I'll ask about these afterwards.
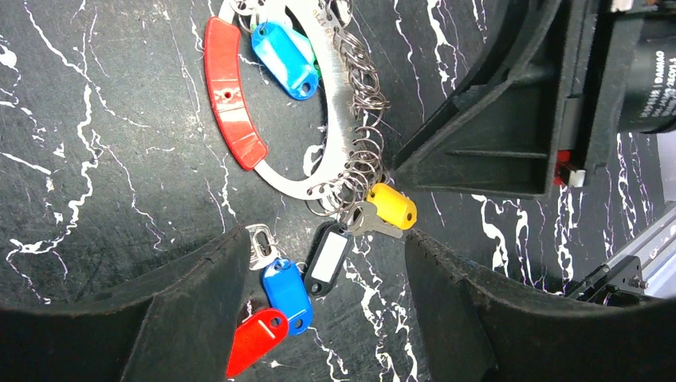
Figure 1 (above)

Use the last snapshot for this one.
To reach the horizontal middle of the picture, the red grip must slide right.
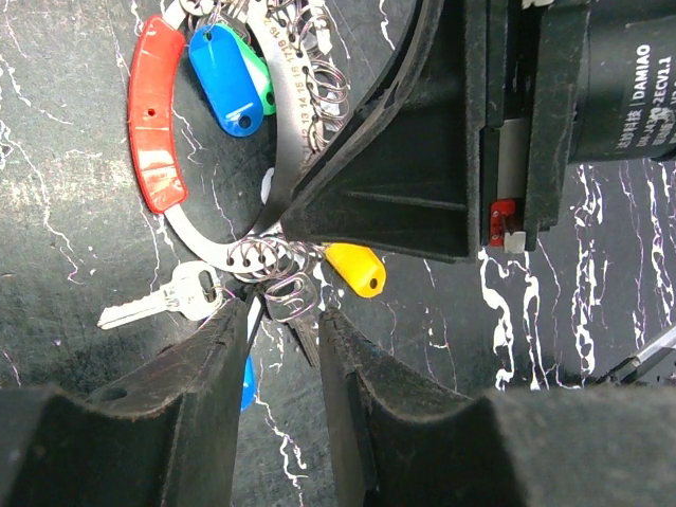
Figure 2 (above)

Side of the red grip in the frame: left.
